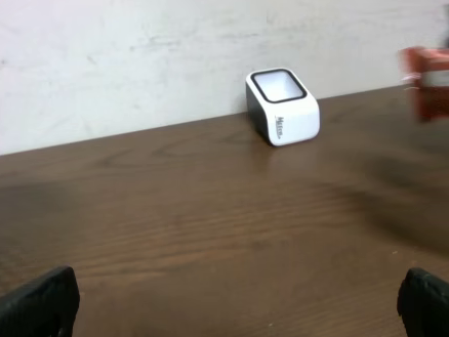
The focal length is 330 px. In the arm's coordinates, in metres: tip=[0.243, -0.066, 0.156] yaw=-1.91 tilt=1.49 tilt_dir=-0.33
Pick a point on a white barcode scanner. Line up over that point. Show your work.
White barcode scanner: pixel (282, 104)
Going straight down, the gripper lands: below the image
Gap right in the image ≈ 0.062 m
Gap up in the image ≈ 0.411 m
Image right, in the arm's axes = (cos(yaw), sin(yaw)) = (cos(-1.91), sin(-1.91)) = (-0.333, -0.943)
Image up, in the arm's axes = (-sin(yaw), cos(yaw)) = (0.943, -0.333)
Move = gap right * image right + gap up * image up = 0.062 * (-0.333, -0.943) + 0.411 * (0.943, -0.333) = (0.367, -0.195) m
Target = tip + move = (0.243, -0.066) + (0.367, -0.195) = (0.610, -0.261) m
Length of the move = sqrt(0.367^2 + (-0.195)^2) = 0.416 m
Lined up before the move (within 0.02 m)? 0.416 >= 0.02, so no
